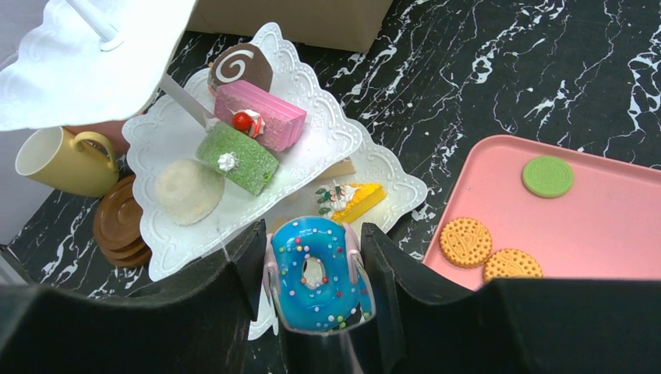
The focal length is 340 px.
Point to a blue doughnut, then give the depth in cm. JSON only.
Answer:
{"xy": [331, 300], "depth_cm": 19.7}

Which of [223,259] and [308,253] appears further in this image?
[308,253]

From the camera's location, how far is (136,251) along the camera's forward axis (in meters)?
0.429

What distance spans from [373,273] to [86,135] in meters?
0.491

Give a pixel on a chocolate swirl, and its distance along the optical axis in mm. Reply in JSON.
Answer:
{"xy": [238, 68], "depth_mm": 295}

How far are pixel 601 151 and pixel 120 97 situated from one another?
411 mm

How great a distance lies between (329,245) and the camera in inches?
7.87

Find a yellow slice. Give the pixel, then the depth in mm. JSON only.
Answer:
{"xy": [355, 201], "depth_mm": 355}

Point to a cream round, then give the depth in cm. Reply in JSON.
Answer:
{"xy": [189, 192], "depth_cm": 26.8}

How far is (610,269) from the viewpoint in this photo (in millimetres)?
289

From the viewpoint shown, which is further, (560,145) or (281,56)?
(560,145)

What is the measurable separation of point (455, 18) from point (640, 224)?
33.2 centimetres

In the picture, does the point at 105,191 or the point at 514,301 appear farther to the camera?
the point at 105,191

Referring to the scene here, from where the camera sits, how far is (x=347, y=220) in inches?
14.22

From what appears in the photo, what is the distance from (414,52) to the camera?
46.1 centimetres

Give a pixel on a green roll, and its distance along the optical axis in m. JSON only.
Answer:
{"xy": [237, 158], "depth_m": 0.243}

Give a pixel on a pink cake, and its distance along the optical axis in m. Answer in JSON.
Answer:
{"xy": [266, 115], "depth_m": 0.253}

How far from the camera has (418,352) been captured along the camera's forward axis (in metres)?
0.061

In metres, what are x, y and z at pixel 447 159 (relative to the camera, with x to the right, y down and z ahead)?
(0.131, -0.035, 0.381)

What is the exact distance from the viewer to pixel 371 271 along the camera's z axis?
116mm

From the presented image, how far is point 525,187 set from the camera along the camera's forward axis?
13.30 inches

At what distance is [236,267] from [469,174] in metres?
0.319

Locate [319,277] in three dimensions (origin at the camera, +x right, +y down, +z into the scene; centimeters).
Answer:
(-0.7, 5.2, 20.1)
